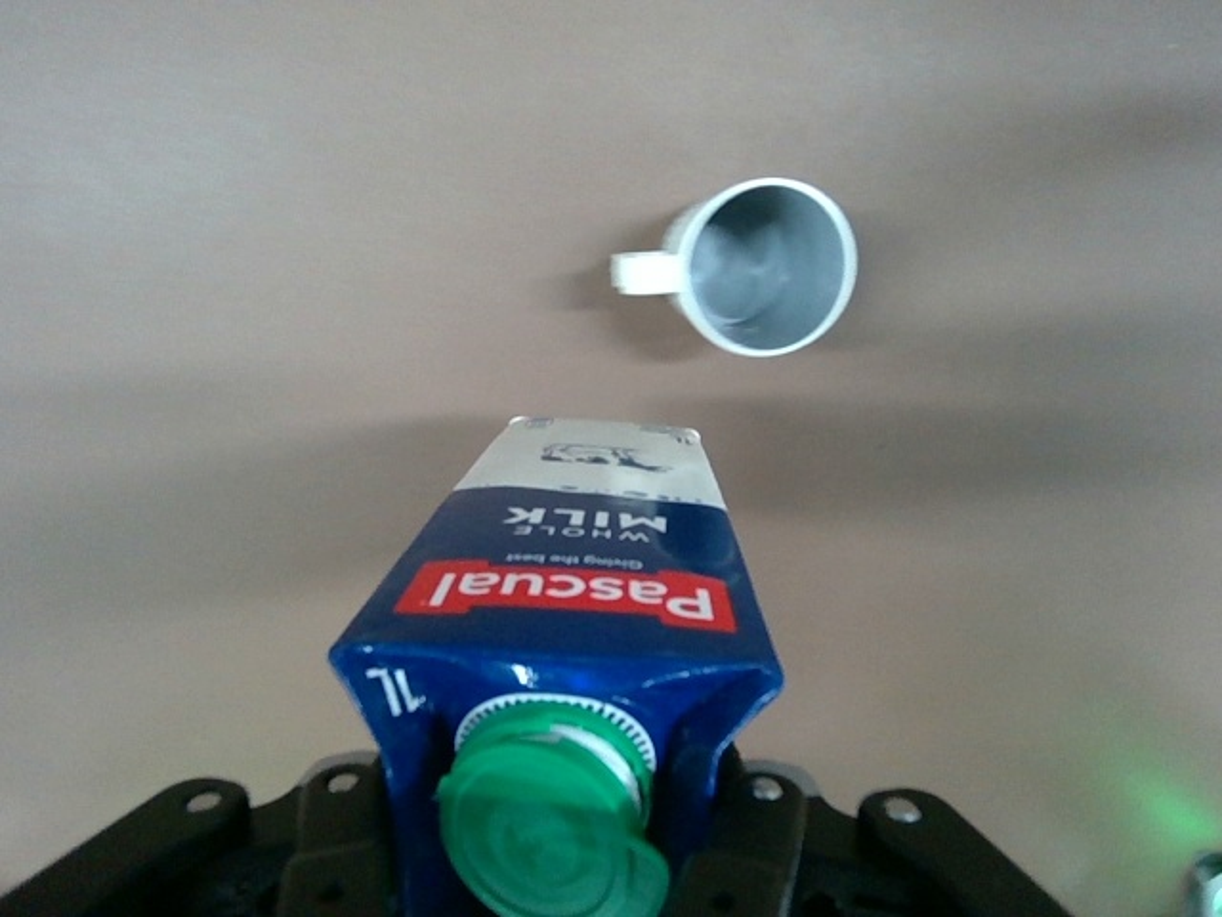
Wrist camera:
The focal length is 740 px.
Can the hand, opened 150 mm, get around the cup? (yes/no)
Yes
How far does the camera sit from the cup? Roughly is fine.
442 mm
